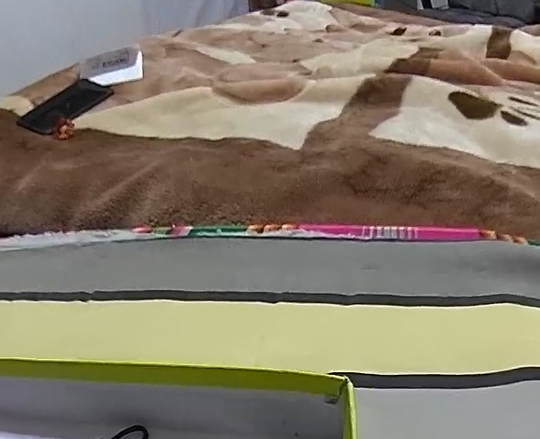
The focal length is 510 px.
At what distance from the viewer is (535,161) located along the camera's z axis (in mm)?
529

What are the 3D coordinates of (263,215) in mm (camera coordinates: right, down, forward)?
(-5, -4, 446)

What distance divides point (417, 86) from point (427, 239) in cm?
50.2

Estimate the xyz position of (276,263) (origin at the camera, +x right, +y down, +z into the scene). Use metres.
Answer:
(0.004, 0.023, 0.268)

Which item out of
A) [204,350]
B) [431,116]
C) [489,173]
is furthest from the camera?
[431,116]

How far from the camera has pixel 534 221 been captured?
42.4 centimetres

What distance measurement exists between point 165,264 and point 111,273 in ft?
0.10

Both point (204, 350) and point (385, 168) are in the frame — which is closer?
point (204, 350)

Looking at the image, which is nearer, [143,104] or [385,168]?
[385,168]

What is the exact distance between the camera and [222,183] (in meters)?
0.48

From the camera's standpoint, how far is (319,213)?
1.486 feet

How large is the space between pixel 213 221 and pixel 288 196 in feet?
0.24

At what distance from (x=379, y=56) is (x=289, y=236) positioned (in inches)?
27.34

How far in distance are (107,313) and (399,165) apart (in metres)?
0.36

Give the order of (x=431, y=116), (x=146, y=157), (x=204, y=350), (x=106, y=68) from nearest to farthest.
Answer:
(x=204, y=350)
(x=146, y=157)
(x=431, y=116)
(x=106, y=68)

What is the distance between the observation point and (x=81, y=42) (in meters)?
1.69

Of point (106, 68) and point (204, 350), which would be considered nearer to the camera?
point (204, 350)

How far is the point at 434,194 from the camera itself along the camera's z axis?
0.48 meters

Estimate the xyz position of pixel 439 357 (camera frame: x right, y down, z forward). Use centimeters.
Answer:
(7.4, 5.6, 20.3)

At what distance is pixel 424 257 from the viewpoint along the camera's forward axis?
0.26 m

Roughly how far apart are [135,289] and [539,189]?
0.43m

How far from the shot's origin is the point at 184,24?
2109 mm

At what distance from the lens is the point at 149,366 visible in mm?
170
